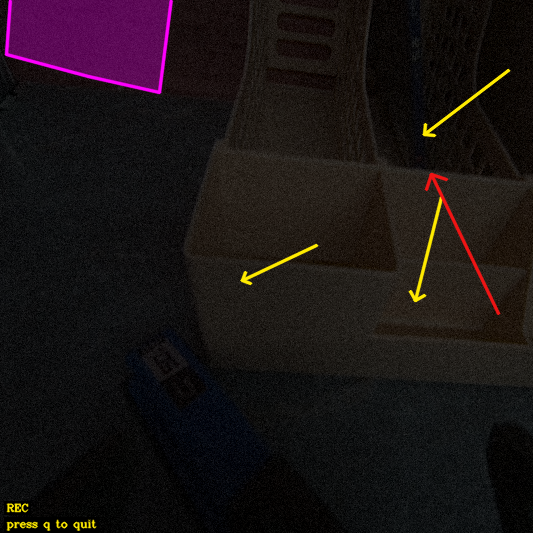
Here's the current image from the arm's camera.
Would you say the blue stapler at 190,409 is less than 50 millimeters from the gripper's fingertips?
No
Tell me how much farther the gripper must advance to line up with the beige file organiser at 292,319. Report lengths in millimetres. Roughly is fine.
Around 68 millimeters
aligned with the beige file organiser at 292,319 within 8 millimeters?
No
